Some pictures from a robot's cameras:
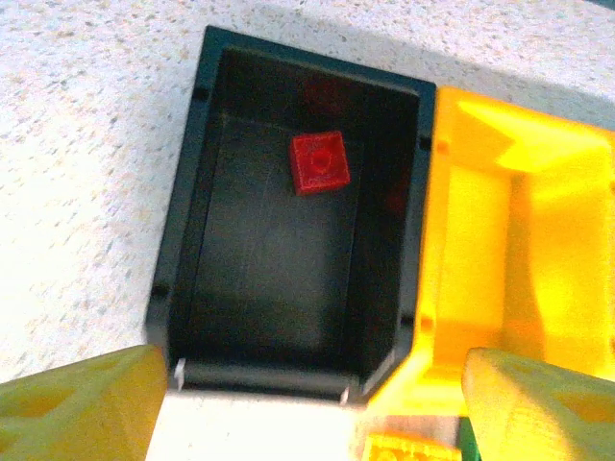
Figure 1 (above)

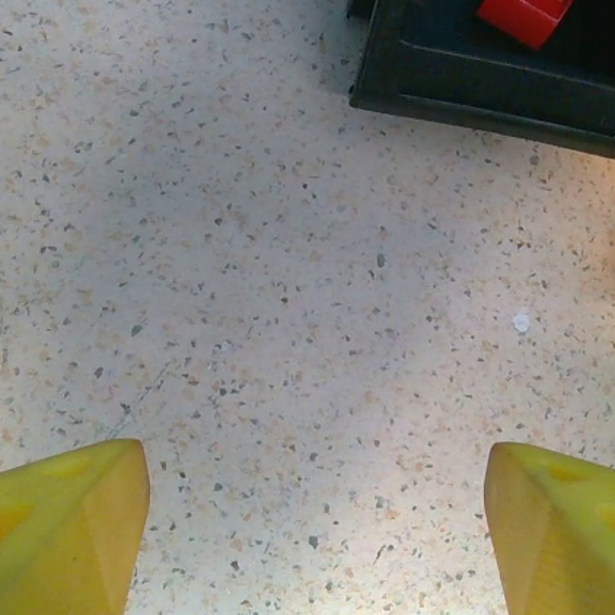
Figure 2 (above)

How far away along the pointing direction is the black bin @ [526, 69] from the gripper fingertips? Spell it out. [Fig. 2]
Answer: fourteen centimetres
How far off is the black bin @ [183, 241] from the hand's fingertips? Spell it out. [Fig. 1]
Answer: nine centimetres
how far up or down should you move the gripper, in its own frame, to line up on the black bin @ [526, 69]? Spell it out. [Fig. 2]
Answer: up four centimetres
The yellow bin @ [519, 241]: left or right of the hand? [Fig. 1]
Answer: right
